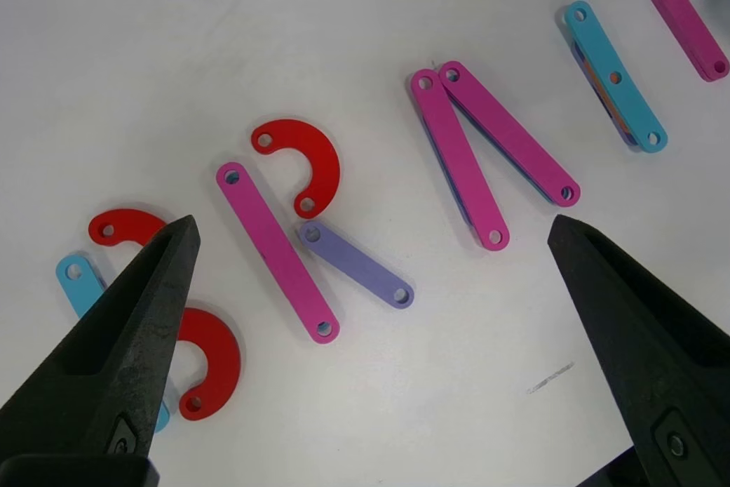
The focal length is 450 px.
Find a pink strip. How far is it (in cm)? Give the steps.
Pixel: (273, 246)
Edge pixels: (224, 164), (330, 340)
Apparent size = √((330 - 224)² + (340 - 164)²) = 205 px
Real size ≈ 13.1 cm
Distance from the camera = focal length · real size / apparent size = 450 · 13.1 / 205 = 28.8 cm
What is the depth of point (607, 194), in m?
0.321
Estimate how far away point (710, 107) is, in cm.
33.1
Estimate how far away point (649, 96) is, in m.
0.327
